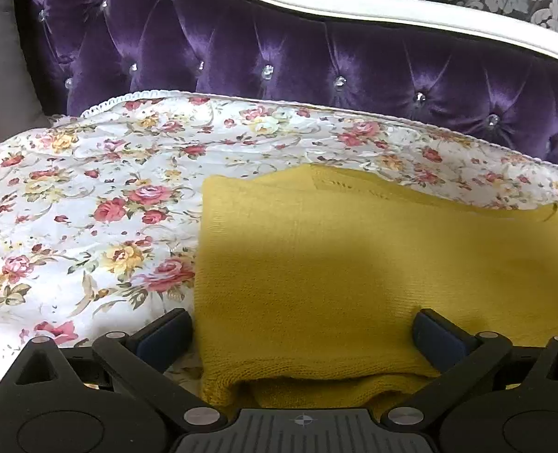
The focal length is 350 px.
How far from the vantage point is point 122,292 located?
0.15 metres

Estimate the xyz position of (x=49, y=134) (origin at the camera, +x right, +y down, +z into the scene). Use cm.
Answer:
(-23.8, -9.5, 28.9)

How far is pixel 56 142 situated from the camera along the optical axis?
0.29 meters

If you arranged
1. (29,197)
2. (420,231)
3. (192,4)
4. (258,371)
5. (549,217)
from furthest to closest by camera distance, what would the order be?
(192,4) > (549,217) > (29,197) > (420,231) > (258,371)

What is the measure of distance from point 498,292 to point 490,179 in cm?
19.9

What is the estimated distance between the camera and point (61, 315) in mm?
132

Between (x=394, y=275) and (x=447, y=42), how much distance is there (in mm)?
348

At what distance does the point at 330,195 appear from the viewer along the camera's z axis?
0.20m

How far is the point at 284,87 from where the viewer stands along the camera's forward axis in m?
0.42

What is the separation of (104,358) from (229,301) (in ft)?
0.20

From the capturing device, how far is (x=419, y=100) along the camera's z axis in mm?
372

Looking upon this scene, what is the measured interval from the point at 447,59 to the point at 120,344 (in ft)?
1.40

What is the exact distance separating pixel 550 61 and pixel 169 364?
50.9cm

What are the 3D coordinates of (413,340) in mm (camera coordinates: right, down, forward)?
(52, 45, 122)

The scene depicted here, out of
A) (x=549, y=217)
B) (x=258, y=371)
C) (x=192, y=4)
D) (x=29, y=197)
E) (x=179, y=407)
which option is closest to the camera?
(x=179, y=407)

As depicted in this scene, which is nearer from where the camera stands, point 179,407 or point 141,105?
point 179,407

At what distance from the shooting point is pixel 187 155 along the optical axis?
0.926 ft

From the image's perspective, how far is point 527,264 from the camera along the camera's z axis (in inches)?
6.81

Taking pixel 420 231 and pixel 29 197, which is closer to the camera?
pixel 420 231

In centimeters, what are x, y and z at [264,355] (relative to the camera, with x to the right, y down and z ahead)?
(-0.5, 4.3, 10.9)

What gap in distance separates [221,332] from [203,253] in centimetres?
4.8

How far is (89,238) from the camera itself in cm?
18.2

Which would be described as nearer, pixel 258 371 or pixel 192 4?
pixel 258 371
